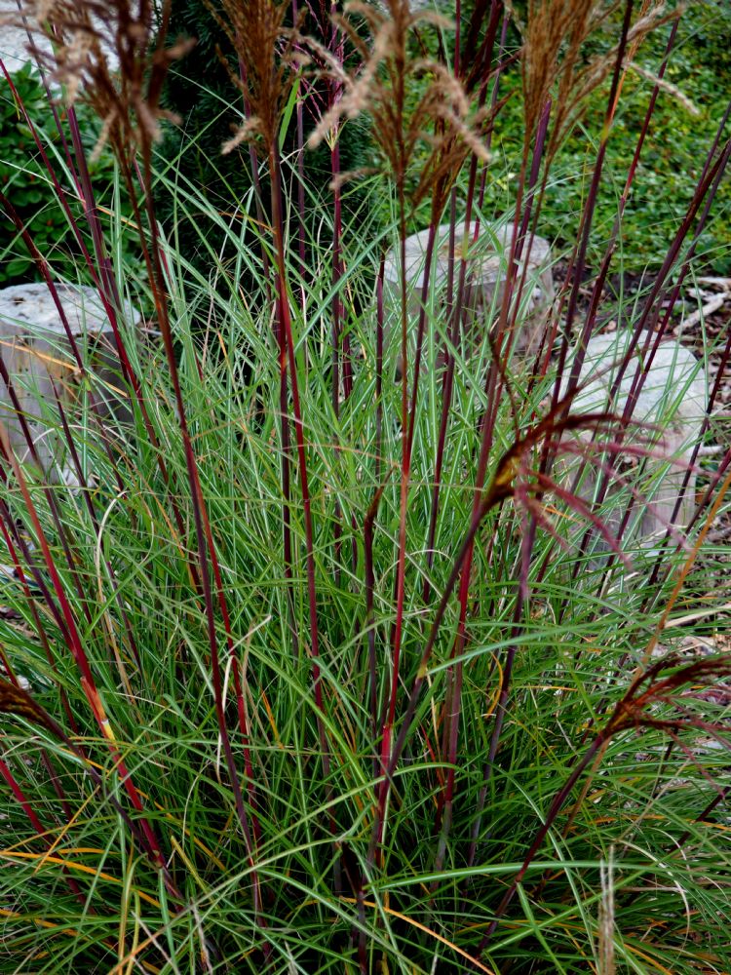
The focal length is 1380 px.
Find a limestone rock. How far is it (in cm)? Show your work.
Pixel: (477, 283)
Edges: (385, 277), (553, 287)
Apparent span = sqrt((553 - 385)^2 + (287 - 277)^2) = 168 px
Physical span: about 33.5 cm
Depth = focal length * physical span / apparent span = 1380 * 33.5 / 168 = 275.2 cm
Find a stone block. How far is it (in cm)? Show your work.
Pixel: (647, 429)
Edges: (641, 339), (651, 546)
Apparent span = sqrt((651 - 641)^2 + (546 - 339)^2) = 207 px
Physical span: about 39.7 cm
Depth = focal length * physical span / apparent span = 1380 * 39.7 / 207 = 264.7 cm
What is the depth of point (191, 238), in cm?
354.4
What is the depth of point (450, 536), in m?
2.16
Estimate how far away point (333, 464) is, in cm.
216.7
